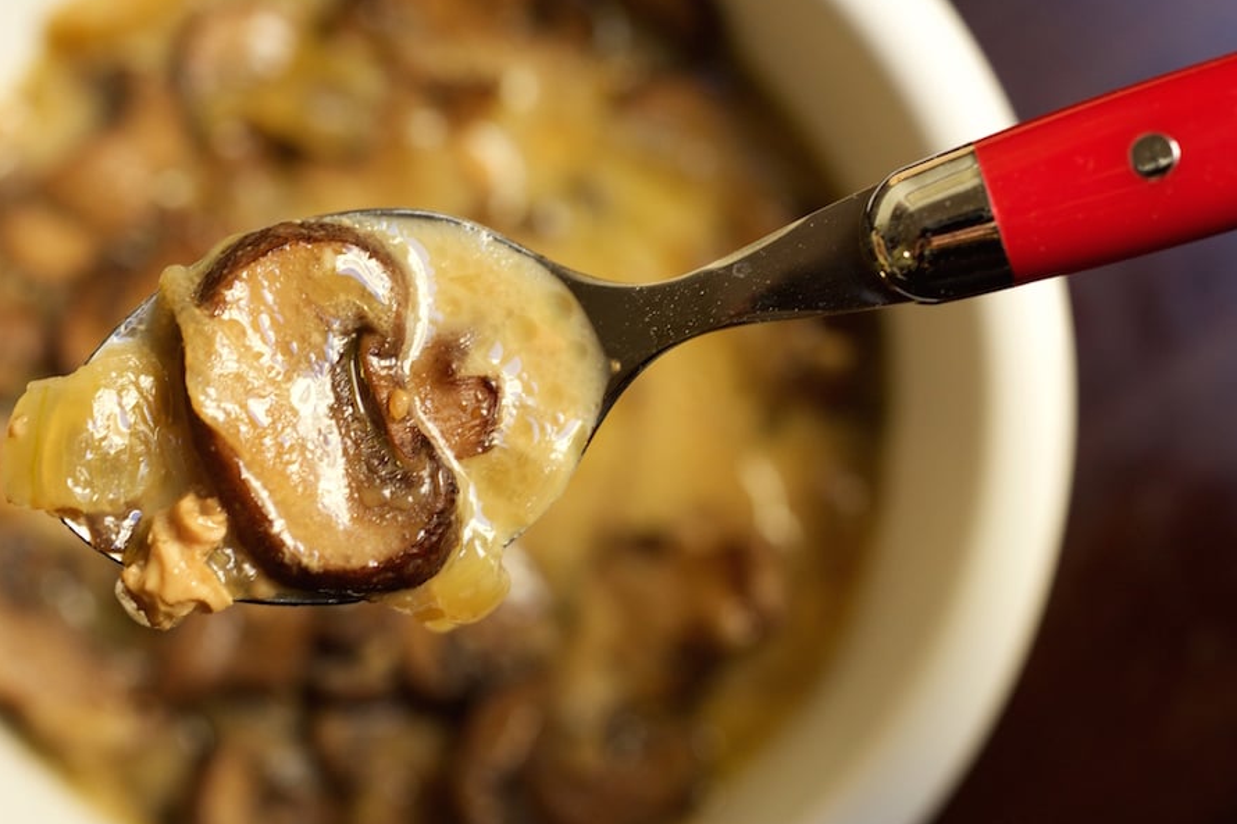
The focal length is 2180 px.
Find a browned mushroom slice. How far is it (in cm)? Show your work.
Pixel: (314, 410)
Endpoints: (261, 234), (371, 589)
Apparent span = √((371 - 261)² + (589 - 234)²) = 372 px
Actual span ≈ 3.6 cm
Distance = focal length · actual span / apparent span = 2180 · 3.6 / 372 = 21.1 cm
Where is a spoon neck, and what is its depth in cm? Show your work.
Pixel: (740, 291)
Endpoints: (601, 334), (867, 250)
Apparent span = √((867 - 601)² + (334 - 250)²) = 279 px
Actual span ≈ 2.8 cm
Distance = focal length · actual span / apparent span = 2180 · 2.8 / 279 = 21.9 cm
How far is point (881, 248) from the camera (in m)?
0.201
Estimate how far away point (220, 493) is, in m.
0.208
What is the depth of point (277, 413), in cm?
21.1
